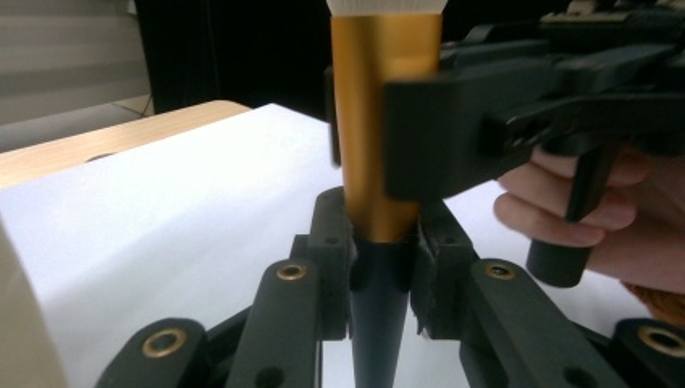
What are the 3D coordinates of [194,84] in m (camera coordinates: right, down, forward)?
(-0.550, -0.405, 1.293)

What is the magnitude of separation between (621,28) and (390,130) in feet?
0.32

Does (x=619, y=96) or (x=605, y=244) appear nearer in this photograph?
(x=619, y=96)

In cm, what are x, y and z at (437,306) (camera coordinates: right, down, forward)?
(2.0, 2.3, 7.3)

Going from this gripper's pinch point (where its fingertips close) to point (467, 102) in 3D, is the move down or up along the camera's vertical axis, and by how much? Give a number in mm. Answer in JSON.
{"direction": "up", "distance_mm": 24}

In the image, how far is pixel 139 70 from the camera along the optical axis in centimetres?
154.5

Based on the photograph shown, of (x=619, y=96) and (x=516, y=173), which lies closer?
(x=619, y=96)

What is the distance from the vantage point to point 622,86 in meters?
0.08

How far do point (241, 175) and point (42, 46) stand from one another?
1323mm

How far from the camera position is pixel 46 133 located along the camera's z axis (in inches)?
54.69

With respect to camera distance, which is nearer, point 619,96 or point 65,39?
point 619,96

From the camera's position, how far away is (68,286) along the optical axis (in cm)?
21.1

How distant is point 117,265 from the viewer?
0.23 m

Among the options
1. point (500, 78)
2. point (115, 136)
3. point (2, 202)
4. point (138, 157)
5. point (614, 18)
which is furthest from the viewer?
point (115, 136)

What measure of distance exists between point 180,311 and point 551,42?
0.23 meters

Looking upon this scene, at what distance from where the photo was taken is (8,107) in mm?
1160

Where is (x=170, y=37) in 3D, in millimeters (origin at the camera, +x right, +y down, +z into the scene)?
(-565, -511, 1139)

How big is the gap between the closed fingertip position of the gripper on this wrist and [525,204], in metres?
0.07

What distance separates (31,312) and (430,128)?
149 mm

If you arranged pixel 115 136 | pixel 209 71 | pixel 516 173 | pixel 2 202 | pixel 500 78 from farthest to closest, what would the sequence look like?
1. pixel 209 71
2. pixel 115 136
3. pixel 2 202
4. pixel 516 173
5. pixel 500 78

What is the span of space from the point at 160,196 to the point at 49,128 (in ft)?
4.97

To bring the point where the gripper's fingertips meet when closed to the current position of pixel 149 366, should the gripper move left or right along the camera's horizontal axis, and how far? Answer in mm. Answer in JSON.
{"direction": "left", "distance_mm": 38}

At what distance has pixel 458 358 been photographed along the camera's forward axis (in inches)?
8.59

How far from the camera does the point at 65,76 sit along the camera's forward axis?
1.28 meters

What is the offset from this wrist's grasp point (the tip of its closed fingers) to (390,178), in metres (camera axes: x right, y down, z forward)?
(0.000, -0.011, -0.043)

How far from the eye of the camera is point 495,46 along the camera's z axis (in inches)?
4.71

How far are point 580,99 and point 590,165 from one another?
3.2cm
